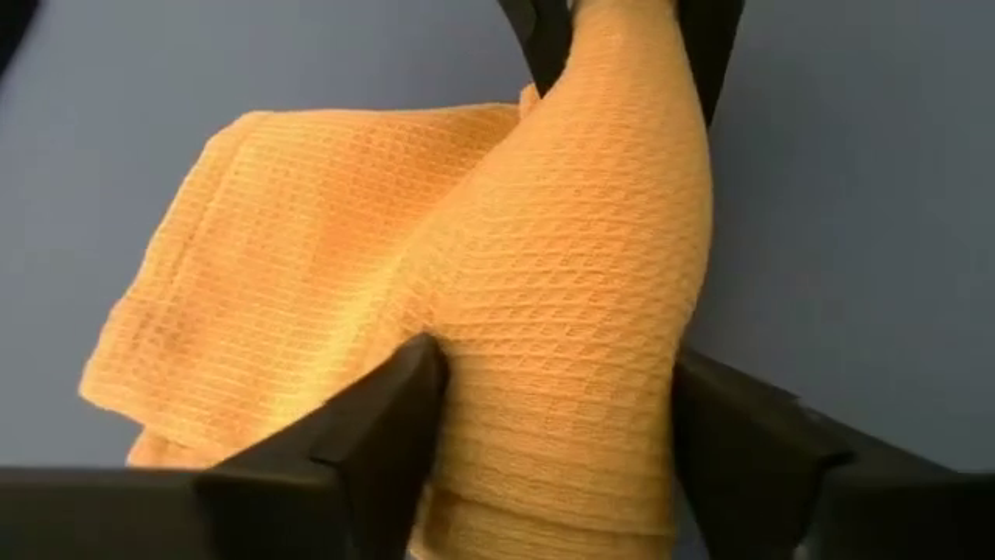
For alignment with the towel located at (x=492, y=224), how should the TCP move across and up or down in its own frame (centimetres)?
1.2 centimetres left, then 3.2 centimetres up
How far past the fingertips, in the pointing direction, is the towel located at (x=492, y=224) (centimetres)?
0.6 centimetres
